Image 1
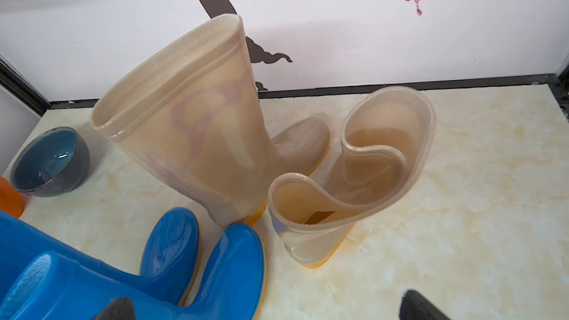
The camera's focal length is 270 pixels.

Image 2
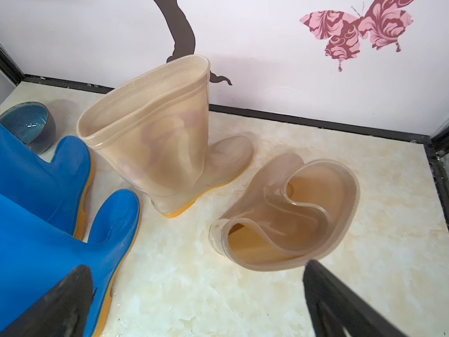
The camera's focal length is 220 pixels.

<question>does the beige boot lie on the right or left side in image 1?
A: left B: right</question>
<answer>A: left</answer>
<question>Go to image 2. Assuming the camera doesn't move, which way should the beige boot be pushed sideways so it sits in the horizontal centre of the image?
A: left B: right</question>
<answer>B: right</answer>
